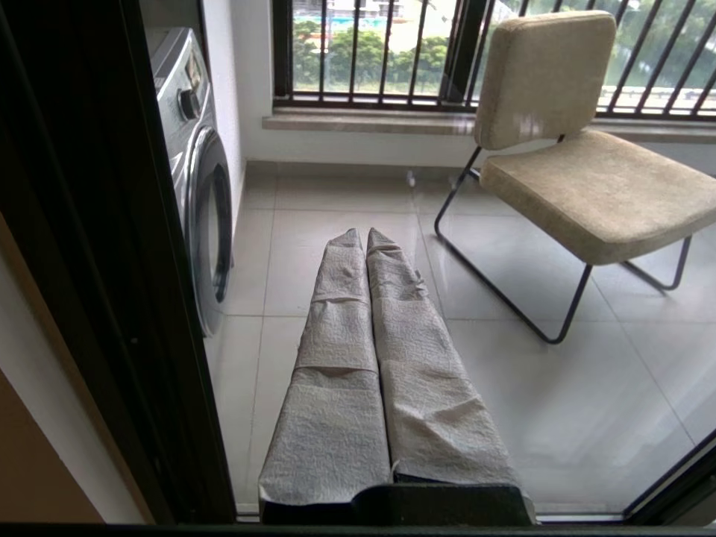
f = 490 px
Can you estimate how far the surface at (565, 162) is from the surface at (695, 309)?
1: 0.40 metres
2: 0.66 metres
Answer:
2
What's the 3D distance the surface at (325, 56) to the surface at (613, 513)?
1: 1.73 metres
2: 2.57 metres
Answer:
1
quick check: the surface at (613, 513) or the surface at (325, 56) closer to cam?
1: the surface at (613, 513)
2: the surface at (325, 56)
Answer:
1
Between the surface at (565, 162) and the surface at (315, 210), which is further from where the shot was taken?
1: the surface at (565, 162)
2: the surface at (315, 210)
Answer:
2
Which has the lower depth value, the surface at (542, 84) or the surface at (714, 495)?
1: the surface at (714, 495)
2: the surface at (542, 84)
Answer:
1
